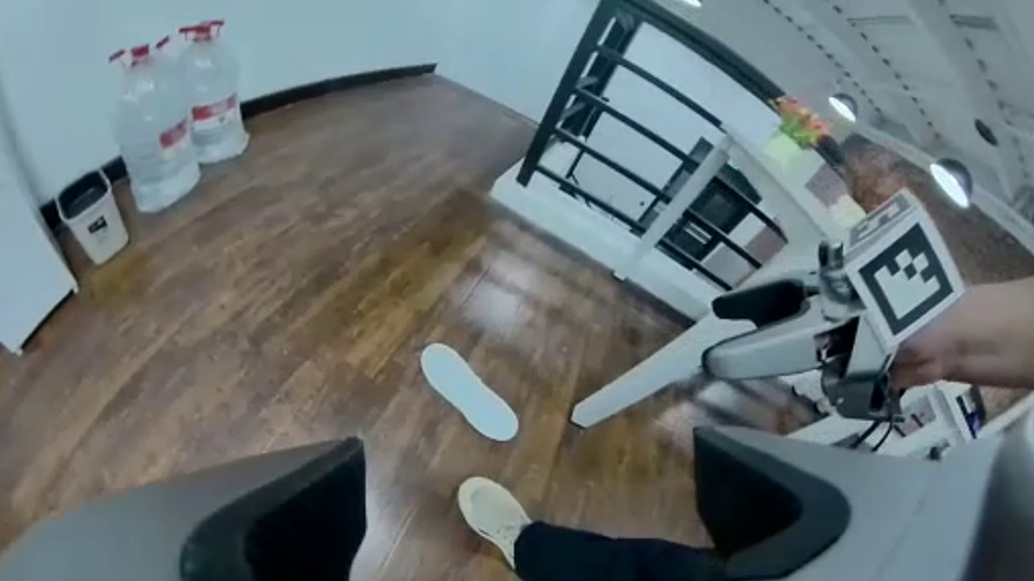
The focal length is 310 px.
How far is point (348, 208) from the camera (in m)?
1.063
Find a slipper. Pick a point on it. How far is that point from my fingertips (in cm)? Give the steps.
Where the fingertips would meet: pixel (549, 429), depth ≈ 11.0 cm
Slipper: pixel (470, 393), depth ≈ 82.5 cm
Ahead = object depth − fingertip depth = 82.5 − 11.0 = 71.5 cm
Right of the fingertips ≈ -17.0 cm
Down from the fingertips ≈ 24.0 cm
Distance = √(ahead² + right² + down²) = √(71.5² + (-17.0)² + 24.0²) = 77.3 cm
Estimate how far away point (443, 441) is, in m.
0.715
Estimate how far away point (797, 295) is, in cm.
24.3
